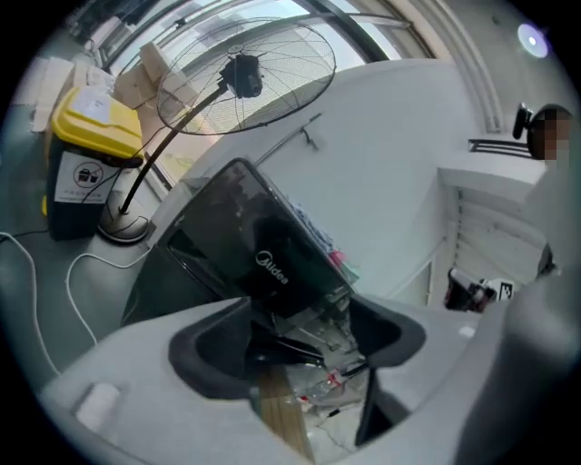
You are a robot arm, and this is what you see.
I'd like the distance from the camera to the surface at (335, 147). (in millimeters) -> 792
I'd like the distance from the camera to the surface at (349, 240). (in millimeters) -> 1063
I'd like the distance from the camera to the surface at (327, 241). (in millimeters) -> 430
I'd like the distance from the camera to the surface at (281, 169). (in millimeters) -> 790
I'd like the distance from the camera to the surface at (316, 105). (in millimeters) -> 675
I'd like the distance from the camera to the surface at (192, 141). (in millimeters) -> 765
